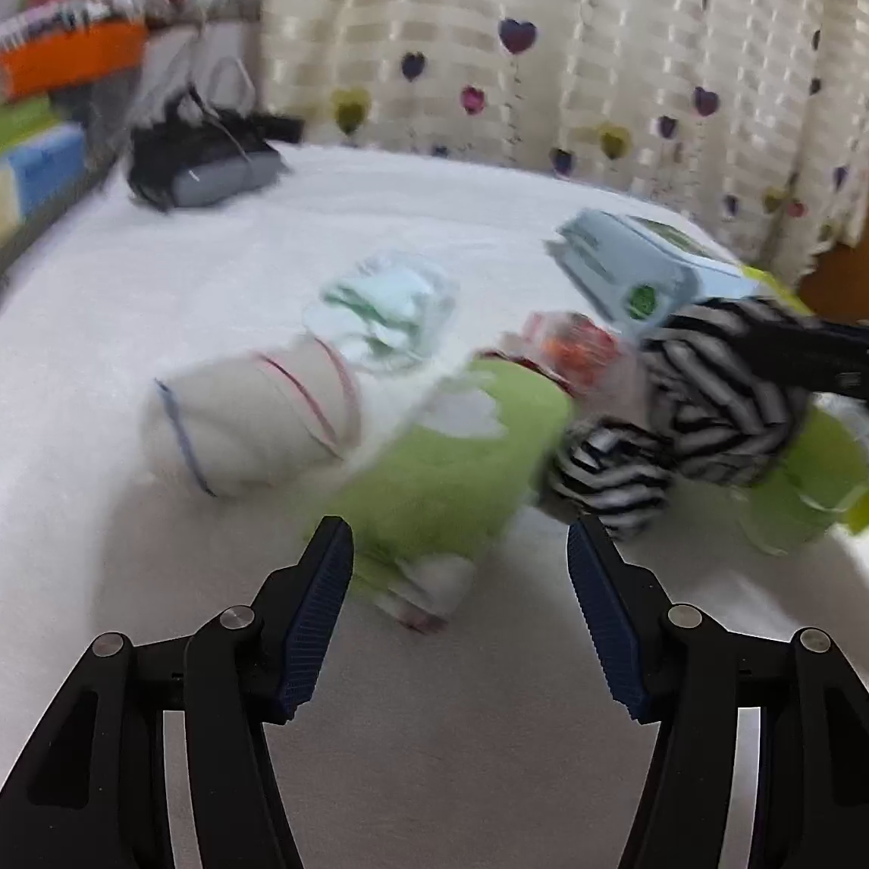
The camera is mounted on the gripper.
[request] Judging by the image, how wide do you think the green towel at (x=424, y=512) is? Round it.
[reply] 5 cm
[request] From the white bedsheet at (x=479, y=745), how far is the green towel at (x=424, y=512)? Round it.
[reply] 8 cm
